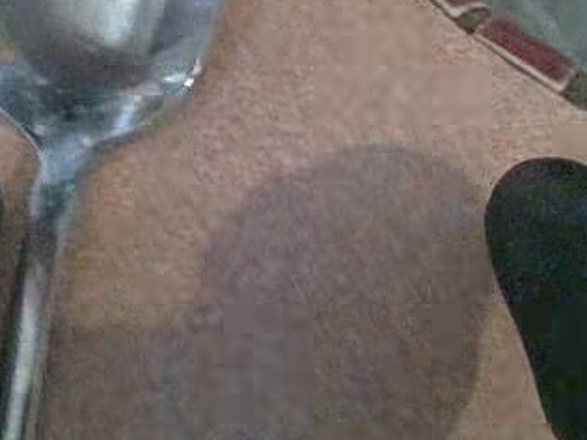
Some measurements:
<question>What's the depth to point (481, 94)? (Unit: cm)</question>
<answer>Roughly 12.2 centimetres from the viewpoint.</answer>
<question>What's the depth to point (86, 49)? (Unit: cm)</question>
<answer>Roughly 10.4 centimetres from the viewpoint.</answer>
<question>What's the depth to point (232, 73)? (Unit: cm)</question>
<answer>Roughly 11.8 centimetres from the viewpoint.</answer>
